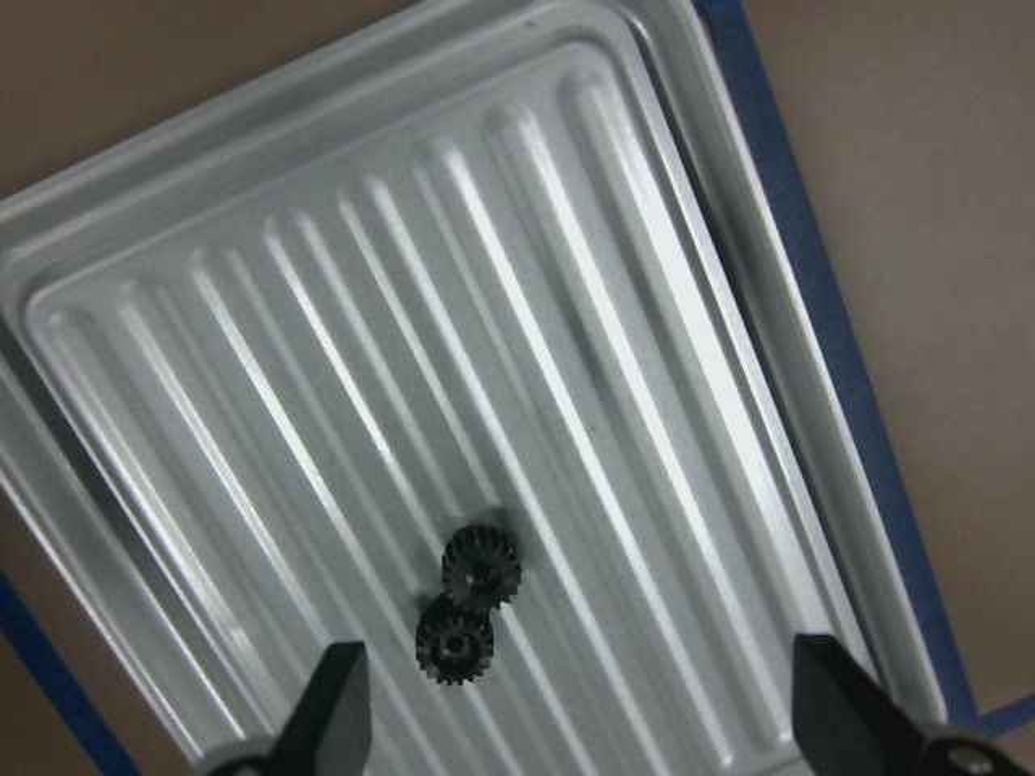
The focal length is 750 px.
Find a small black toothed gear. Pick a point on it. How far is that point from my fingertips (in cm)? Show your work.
Where the fingertips would meet: pixel (576, 660), depth ≈ 16.0 cm
Small black toothed gear: pixel (479, 558), depth ≈ 20.0 cm
Forward = object depth - fingertip depth = 20.0 - 16.0 = 4.0 cm
Right of the fingertips ≈ -2.3 cm
Down from the fingertips ≈ -1.3 cm
Distance = sqrt(forward^2 + right^2 + down^2) = sqrt(4.0^2 + (-2.3)^2 + (-1.3)^2) = 4.8 cm
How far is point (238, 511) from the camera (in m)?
0.20
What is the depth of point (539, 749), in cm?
22.6
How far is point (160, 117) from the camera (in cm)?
17.8
